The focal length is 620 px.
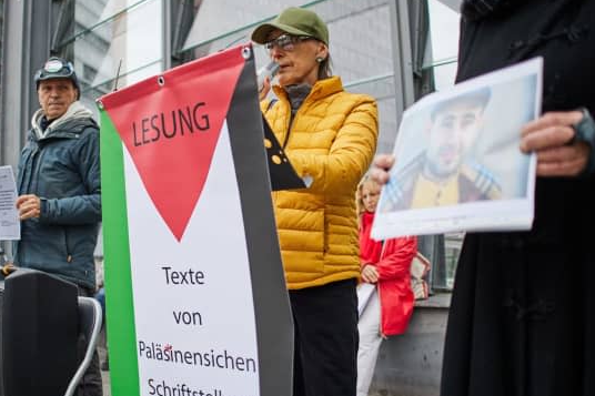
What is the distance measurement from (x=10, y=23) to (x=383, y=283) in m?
8.00

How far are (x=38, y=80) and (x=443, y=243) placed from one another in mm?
3311

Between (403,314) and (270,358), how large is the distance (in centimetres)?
307

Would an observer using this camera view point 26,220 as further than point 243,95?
Yes

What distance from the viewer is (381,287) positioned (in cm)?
456

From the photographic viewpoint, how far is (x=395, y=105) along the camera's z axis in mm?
5308

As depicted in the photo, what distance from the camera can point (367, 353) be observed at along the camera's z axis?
4.46 metres

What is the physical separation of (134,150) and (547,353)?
4.39ft

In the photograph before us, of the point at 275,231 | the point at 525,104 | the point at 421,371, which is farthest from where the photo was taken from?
the point at 421,371

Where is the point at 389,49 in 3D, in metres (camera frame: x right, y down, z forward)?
(0.80, -1.30, 5.53)

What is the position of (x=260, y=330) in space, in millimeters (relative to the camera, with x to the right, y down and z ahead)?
(-97, 344, 1607)

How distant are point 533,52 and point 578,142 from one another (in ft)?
0.95

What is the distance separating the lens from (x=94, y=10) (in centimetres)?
915

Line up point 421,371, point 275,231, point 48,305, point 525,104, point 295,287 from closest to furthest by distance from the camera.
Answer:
point 525,104, point 275,231, point 295,287, point 48,305, point 421,371

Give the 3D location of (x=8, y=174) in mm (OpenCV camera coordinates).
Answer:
(-1423, -115, 2989)

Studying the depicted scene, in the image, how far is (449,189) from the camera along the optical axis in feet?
3.48

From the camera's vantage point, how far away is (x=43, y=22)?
375 inches

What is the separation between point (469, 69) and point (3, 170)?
241 cm

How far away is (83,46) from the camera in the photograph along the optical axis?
9203mm

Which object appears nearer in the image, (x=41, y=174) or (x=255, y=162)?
(x=255, y=162)

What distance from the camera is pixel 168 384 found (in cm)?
182

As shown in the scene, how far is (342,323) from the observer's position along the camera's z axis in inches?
83.6

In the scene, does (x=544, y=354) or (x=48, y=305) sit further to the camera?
(x=48, y=305)
